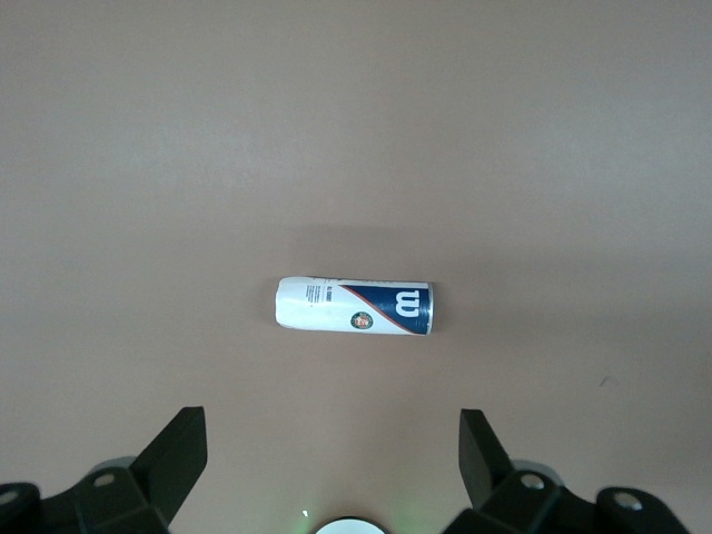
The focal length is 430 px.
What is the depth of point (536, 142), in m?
0.604
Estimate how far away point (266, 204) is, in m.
0.625
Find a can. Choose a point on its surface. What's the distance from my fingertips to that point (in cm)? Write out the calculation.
Where the fingertips would meet: at (332, 434), depth ≈ 16.4 cm
Can: at (332, 305), depth ≈ 57.4 cm
Ahead = object depth − fingertip depth = 57.4 − 16.4 = 41.0 cm
Right of the fingertips ≈ -2.6 cm
Down from the fingertips ≈ -1.8 cm
Total distance = √(ahead² + right² + down²) = √(41.0² + (-2.6)² + (-1.8)²) = 41.1 cm
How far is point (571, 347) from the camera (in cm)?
65.5
